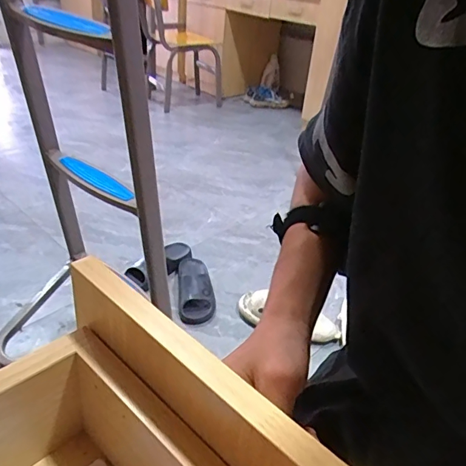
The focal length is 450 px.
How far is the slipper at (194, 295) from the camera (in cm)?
133.4
